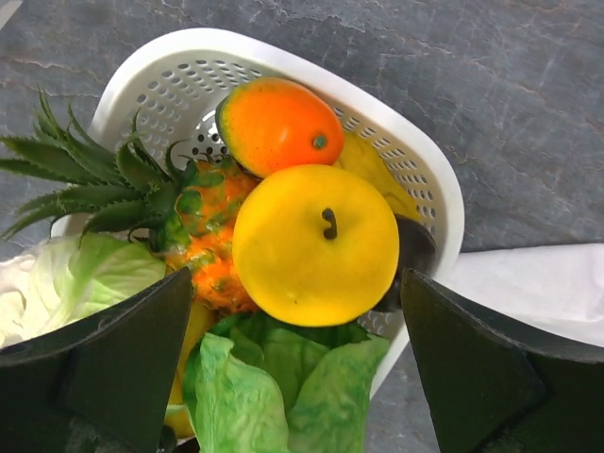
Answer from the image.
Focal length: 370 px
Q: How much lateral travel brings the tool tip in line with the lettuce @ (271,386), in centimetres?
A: Left: 1.2 centimetres.
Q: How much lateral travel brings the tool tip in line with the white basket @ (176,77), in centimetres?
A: Left: 7.6 centimetres.
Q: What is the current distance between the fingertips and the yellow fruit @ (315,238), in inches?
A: 0.8 inches.
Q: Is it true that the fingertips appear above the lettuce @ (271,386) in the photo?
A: Yes.
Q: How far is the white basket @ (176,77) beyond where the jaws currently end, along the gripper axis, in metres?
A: 0.144 metres.
